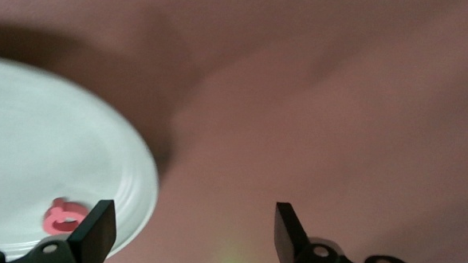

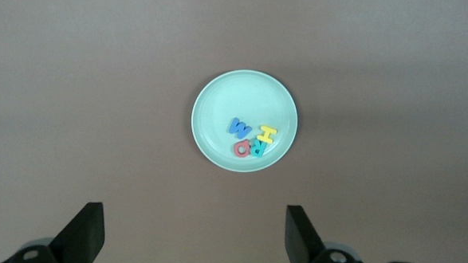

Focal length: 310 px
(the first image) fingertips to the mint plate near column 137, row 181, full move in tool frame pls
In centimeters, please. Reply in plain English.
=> 4.6 centimetres left, 0.2 centimetres up and 5.8 centimetres forward to get there.
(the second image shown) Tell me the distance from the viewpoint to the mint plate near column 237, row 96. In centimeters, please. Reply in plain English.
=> 59.7 centimetres from the camera.
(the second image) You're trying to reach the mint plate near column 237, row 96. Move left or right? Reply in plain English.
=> Right, judging by the image.
